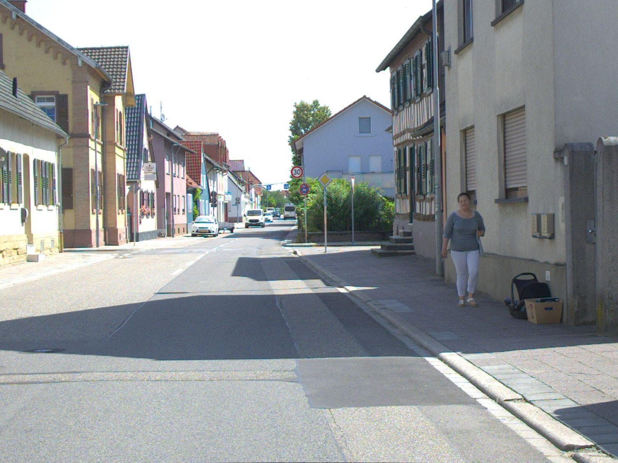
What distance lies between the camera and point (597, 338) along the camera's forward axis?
1425 cm

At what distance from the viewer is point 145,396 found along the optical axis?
10816 millimetres

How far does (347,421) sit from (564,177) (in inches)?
298

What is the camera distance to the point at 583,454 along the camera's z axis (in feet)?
26.3

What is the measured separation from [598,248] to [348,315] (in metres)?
4.69

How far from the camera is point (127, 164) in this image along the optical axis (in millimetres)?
65790

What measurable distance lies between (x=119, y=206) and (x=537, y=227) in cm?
4946

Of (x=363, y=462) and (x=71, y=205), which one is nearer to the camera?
(x=363, y=462)

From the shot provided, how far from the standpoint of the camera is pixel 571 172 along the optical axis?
15.8m

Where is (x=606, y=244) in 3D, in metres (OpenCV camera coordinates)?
(3.41, 0.14, 15.16)

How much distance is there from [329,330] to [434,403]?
6.45 m

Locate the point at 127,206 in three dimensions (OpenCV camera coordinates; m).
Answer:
(-9.02, -1.22, 65.79)

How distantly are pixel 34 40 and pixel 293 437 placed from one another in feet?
173

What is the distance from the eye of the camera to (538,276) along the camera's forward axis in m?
17.6

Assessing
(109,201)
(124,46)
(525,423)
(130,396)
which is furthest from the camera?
(124,46)

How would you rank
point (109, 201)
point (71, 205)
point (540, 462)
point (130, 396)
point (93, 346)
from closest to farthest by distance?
point (540, 462)
point (130, 396)
point (93, 346)
point (71, 205)
point (109, 201)

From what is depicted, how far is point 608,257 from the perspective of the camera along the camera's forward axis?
48.9 feet

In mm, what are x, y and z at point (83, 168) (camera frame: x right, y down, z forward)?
(-10085, -2826, 59174)

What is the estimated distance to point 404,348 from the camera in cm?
1440

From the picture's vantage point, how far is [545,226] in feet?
55.3

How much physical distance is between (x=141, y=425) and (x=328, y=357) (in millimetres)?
4331

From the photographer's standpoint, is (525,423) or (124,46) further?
(124,46)

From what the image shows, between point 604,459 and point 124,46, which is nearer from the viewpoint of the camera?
point 604,459
